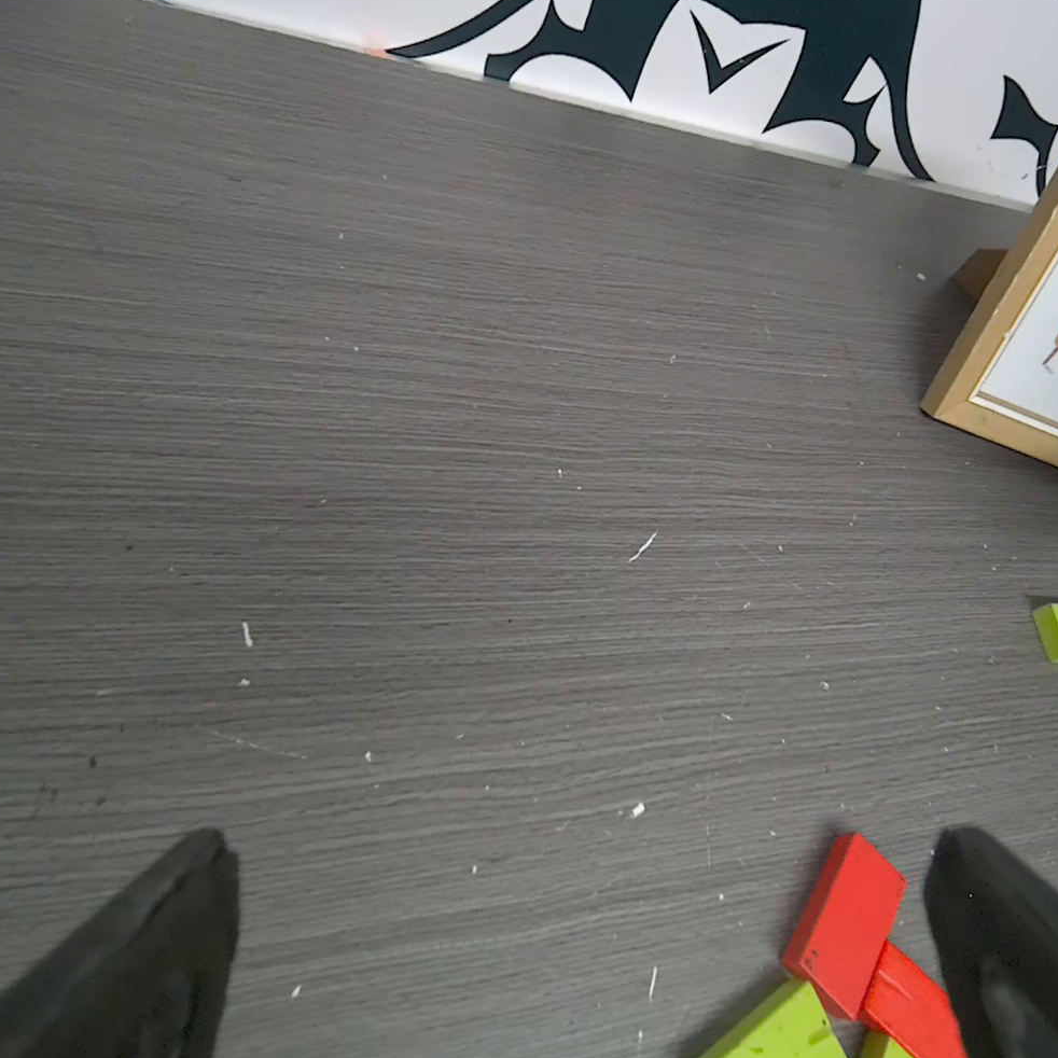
The image puts the red block at (843, 930) at a depth of 0.30 meters.
A grasp on the red block at (843, 930) requires a jaw opening of about 0.04 meters.
